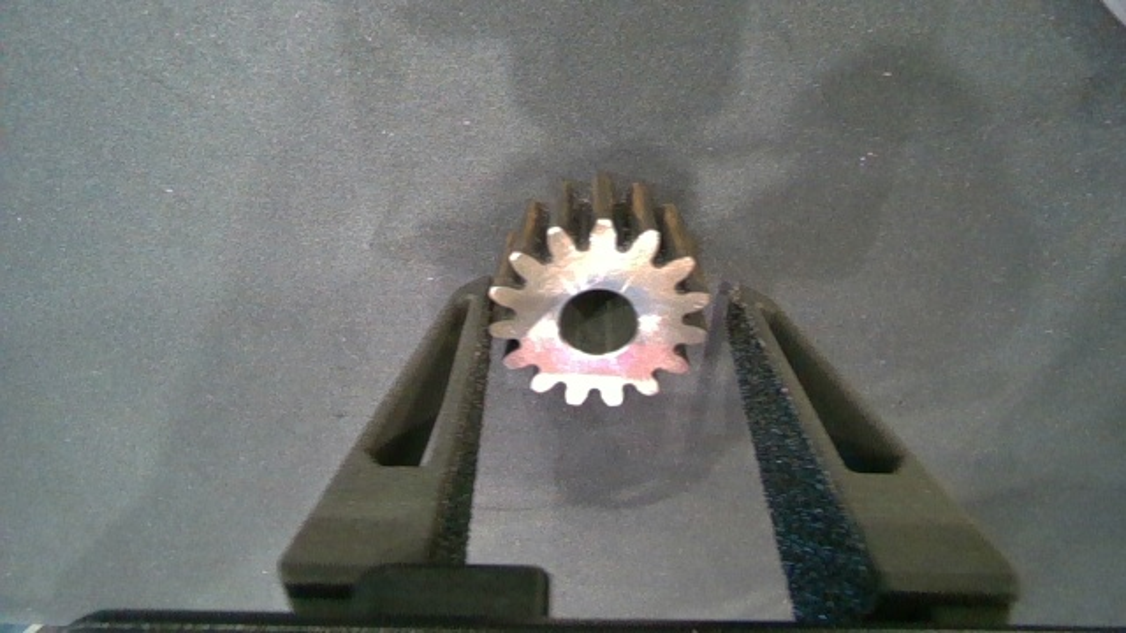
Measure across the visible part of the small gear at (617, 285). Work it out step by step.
Real size ≈ 4.0 cm
Opposite edges: (492, 332), (693, 258)
Size in pixels = √((693 − 492)² + (332 − 258)²) = 214 px
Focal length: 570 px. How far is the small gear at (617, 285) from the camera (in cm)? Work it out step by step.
Depth = focal length × real size ÷ size in pixels = 570 × 4.0 ÷ 214 = 10.7 cm
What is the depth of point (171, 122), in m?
0.113
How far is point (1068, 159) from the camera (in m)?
0.113
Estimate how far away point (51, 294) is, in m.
0.136
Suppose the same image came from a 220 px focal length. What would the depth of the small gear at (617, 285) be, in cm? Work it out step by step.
Depth = focal length × real size ÷ size in pixels = 220 × 4.0 ÷ 214 = 4.1 cm
